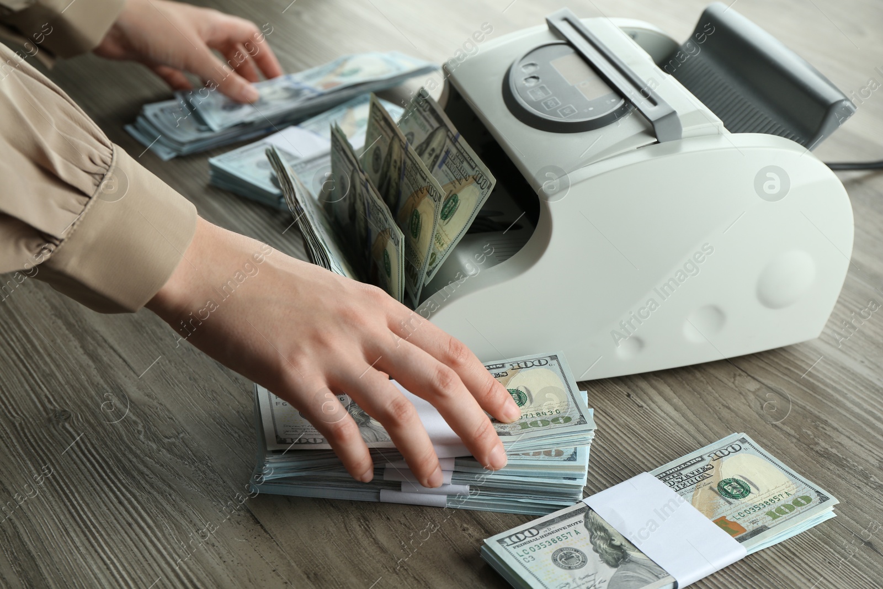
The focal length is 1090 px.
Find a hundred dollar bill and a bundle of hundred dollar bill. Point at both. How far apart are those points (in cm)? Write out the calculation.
Hundred dollar bill: at (516, 375), depth ≈ 54.8 cm
Bundle of hundred dollar bill: at (466, 478), depth ≈ 50.8 cm
Offset in the image plane ≈ 5.3 cm
Depth offset = 54.8 - 50.8 = 4.0 cm
Distance = √(offset in the image plane² + depth offset²) = √(5.3² + 4.0²) = 6.6 cm
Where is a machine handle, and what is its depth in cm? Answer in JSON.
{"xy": [616, 73], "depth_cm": 56.3}
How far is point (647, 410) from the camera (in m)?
0.58
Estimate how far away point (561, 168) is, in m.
0.52
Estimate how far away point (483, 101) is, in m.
0.57
